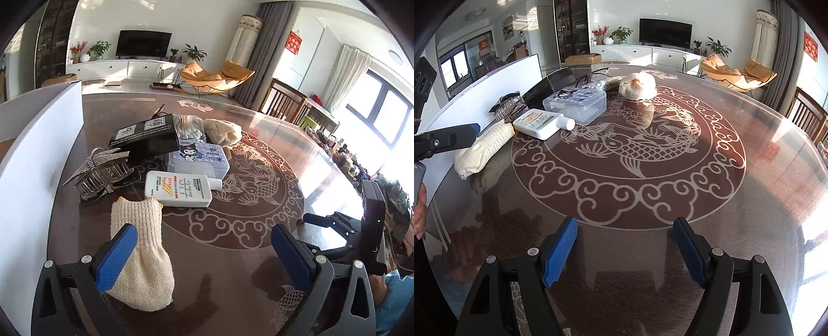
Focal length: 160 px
### How far away does the table at (232, 271) sit from the point where this was shot? Round it.
15 cm.

### Camera distance of the knitted pouch at (141, 247)? Round it.
12 cm.

### Do you think the sparkly hair clip at (101, 172) or the white bottle at (178, 190) is closer to the camera?
The sparkly hair clip.

### Which is closest to the camera between the point at (185, 265) and the black box at (146, 135)?
The point at (185, 265).

